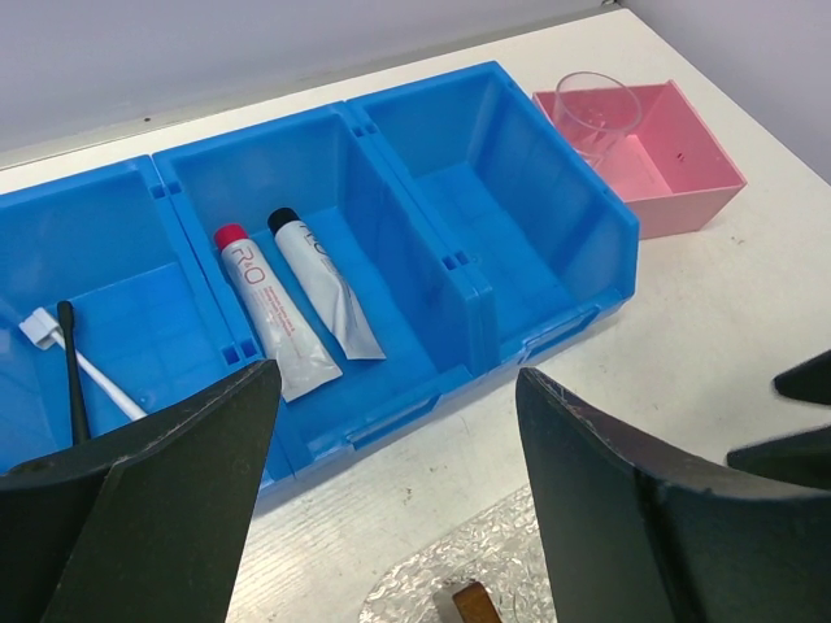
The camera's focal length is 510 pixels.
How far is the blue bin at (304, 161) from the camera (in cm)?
37.9
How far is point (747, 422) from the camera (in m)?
0.443
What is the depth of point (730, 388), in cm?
45.7
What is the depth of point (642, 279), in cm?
50.3
